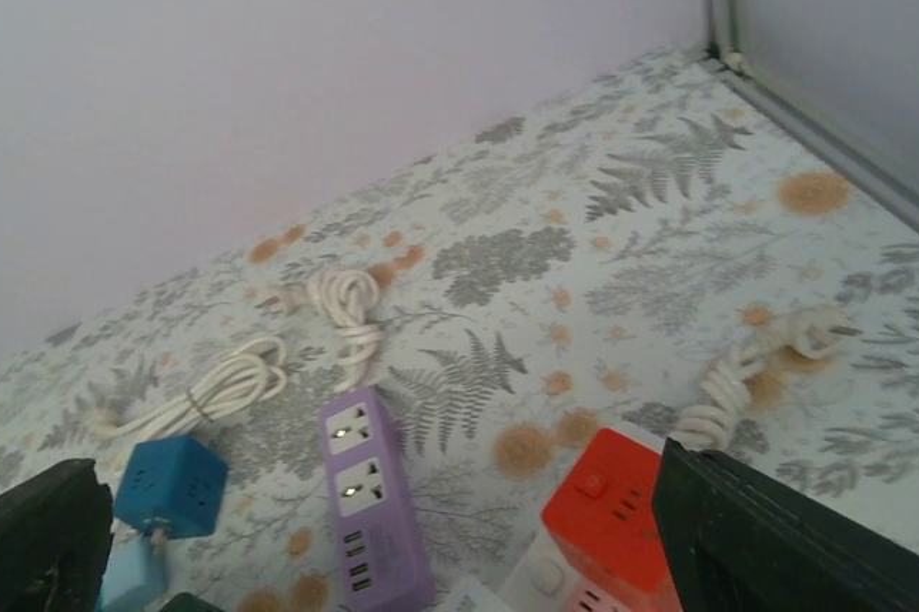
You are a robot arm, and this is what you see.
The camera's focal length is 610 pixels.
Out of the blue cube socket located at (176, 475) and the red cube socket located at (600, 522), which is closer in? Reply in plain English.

Comparing how far the blue cube socket located at (176, 475) and the red cube socket located at (600, 522) are from the camera, the nearer is the red cube socket.

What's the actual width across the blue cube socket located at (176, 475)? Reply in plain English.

The estimated width of the blue cube socket located at (176, 475) is 78 mm.

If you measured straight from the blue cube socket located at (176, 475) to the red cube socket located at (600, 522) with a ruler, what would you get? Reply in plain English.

In the real scene, the blue cube socket located at (176, 475) and the red cube socket located at (600, 522) are separated by 314 mm, point to point.

